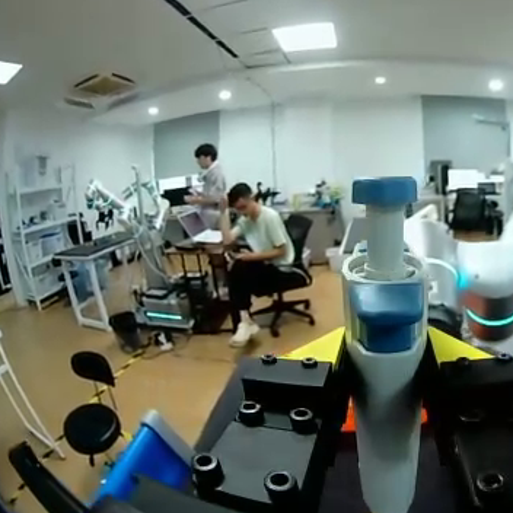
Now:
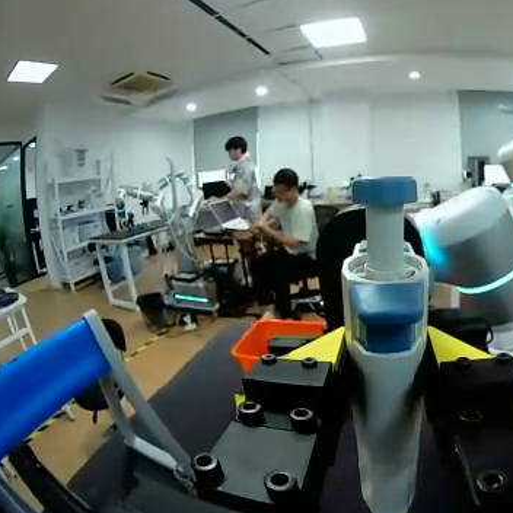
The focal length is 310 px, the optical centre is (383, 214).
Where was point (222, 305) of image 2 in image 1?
[196, 321]
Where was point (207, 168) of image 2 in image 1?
[167, 175]
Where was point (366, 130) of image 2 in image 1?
[330, 135]
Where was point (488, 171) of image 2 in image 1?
[452, 175]
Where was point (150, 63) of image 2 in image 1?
[117, 66]
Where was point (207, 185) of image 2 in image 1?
[168, 193]
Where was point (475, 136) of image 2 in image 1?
[438, 140]
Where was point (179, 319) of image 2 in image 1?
[154, 339]
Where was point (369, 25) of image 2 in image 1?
[342, 30]
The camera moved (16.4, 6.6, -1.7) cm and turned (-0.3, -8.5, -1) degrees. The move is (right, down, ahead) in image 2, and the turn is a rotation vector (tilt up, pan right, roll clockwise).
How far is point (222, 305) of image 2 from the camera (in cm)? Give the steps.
Same point in image 1: (196, 321)
Lens distortion: too large to triangulate
Depth by eye: about 239.8 cm
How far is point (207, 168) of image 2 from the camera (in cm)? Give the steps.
Same point in image 1: (167, 175)
Lens distortion: too large to triangulate
Depth by eye: about 553.8 cm
